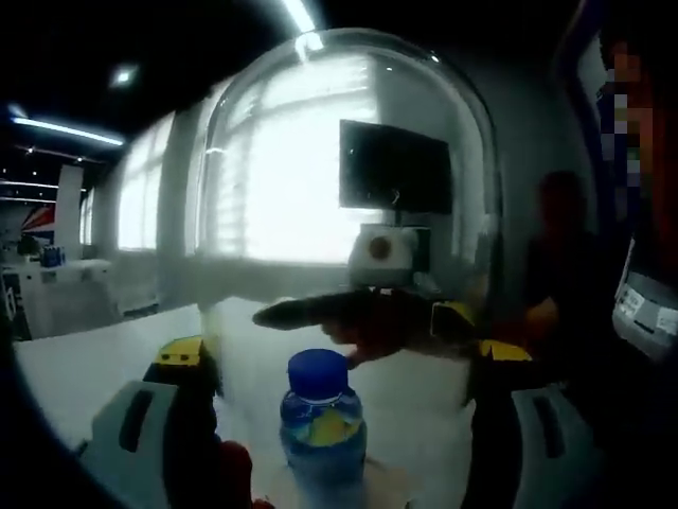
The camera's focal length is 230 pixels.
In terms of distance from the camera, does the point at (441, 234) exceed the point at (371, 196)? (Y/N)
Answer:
Y
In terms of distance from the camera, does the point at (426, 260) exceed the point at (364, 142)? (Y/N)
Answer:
Y
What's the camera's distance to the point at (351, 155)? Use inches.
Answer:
36.3
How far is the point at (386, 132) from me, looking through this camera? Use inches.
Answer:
36.3
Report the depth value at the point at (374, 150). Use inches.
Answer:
36.2
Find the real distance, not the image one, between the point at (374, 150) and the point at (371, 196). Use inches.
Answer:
8.4
